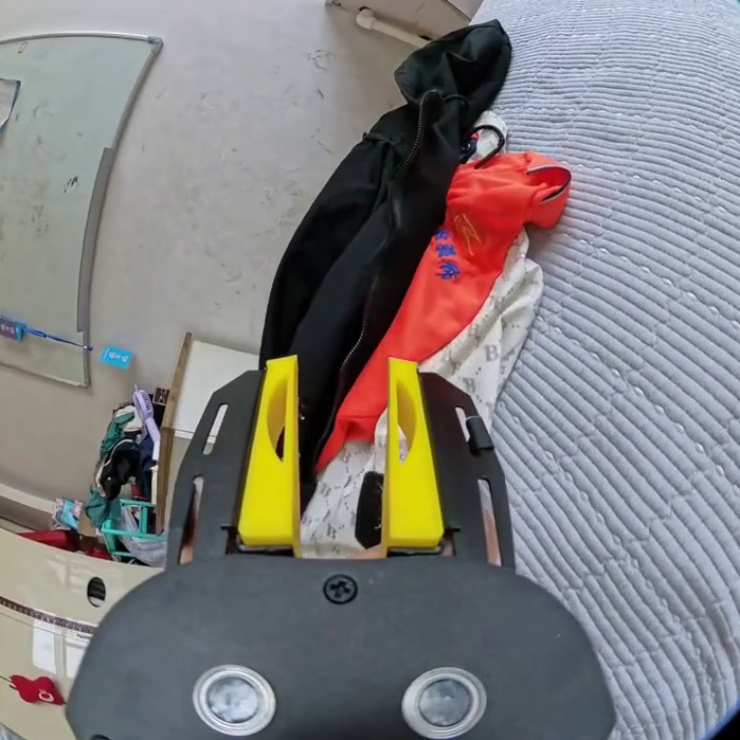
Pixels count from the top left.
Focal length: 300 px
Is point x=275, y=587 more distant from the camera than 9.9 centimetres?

No

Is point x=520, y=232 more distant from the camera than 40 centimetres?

No

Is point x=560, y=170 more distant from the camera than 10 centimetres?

Yes

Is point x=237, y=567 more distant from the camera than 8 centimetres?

No

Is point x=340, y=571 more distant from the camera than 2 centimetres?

Yes

